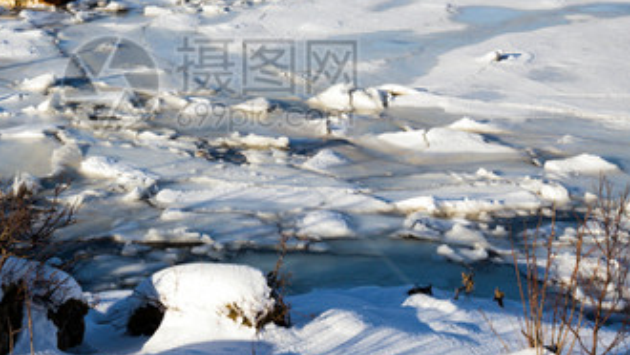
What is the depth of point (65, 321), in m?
5.84
